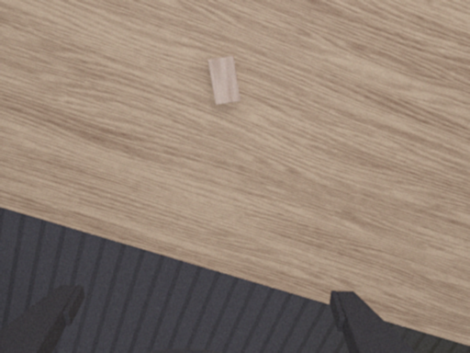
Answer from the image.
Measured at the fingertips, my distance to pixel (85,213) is 32.7 centimetres.
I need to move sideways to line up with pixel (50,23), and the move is 15.9 centimetres left.
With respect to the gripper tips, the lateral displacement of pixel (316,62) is 8.5 centimetres right.
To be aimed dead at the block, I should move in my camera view up.
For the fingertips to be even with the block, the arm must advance 25.6 centimetres.
